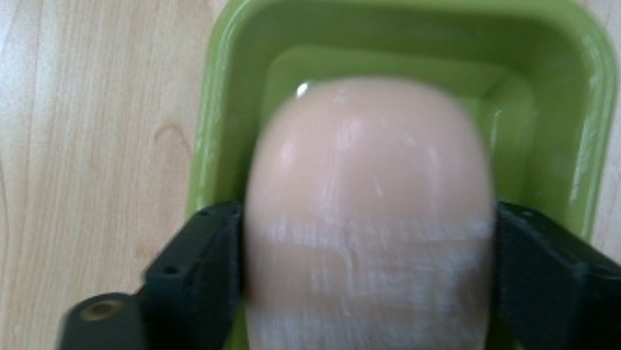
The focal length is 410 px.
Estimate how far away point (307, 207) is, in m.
0.07
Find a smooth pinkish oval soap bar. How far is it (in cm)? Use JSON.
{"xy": [369, 201], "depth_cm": 7.2}
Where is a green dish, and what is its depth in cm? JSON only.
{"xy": [517, 54], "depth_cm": 9.5}
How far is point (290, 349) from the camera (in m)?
0.08
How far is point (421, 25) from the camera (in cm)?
9.2
